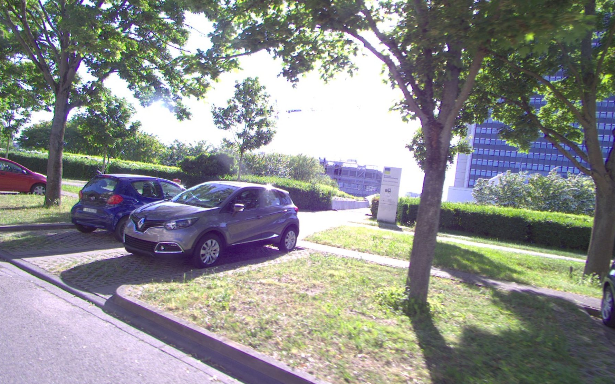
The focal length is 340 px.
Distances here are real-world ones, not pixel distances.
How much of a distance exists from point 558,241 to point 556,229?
0.63m

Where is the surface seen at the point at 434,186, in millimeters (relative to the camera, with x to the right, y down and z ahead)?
(1831, -71, 4886)

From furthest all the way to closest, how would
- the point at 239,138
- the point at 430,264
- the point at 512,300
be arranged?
1. the point at 239,138
2. the point at 512,300
3. the point at 430,264

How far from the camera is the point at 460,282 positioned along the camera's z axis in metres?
6.61

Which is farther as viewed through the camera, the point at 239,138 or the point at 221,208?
the point at 239,138

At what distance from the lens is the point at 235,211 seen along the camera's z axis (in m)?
6.54

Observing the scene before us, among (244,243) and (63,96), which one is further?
(63,96)

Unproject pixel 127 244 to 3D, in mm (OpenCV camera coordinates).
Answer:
(-3207, 907, 6068)

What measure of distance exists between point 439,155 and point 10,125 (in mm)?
32281

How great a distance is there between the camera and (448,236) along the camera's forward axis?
15699 mm

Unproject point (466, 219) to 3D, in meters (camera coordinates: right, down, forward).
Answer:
(9.01, 1.53, 19.20)

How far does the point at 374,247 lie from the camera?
9703 millimetres

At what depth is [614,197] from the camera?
28.6ft

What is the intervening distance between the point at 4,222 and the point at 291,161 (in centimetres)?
4641

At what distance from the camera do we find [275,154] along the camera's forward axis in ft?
188

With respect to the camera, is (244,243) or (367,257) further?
(367,257)

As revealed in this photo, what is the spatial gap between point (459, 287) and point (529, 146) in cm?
732

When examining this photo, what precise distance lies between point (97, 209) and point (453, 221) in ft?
71.9

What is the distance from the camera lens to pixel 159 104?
13.5 metres

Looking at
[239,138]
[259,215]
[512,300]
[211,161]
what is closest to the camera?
[512,300]

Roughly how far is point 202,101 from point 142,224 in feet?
7.53

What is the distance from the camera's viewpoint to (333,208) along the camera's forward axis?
27.5 metres

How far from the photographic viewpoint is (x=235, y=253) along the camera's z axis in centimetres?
767
